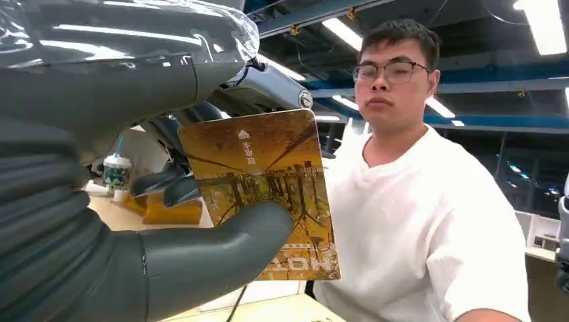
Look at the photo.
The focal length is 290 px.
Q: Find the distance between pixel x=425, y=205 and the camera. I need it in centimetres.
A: 54.7 cm
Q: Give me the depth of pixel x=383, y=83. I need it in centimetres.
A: 58.8 cm
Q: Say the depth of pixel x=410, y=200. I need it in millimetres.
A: 568 mm
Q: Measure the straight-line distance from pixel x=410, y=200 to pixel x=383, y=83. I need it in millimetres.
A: 240 mm
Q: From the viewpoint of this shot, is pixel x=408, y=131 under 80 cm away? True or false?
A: True
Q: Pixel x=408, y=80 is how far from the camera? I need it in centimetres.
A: 58.3 cm
